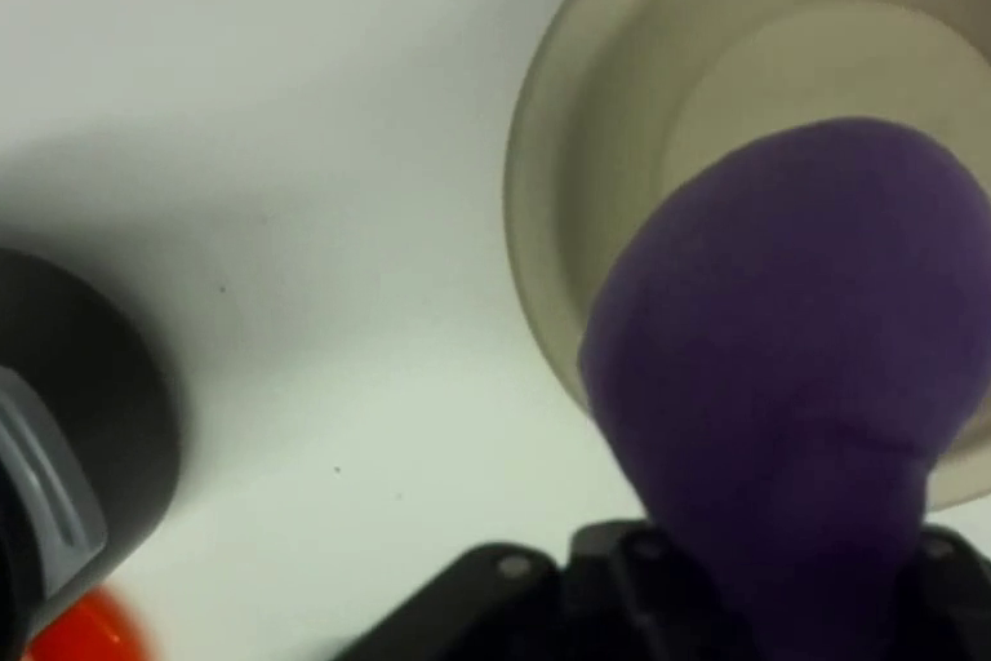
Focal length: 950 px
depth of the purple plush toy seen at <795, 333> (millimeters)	120
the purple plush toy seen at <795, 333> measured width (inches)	2.0
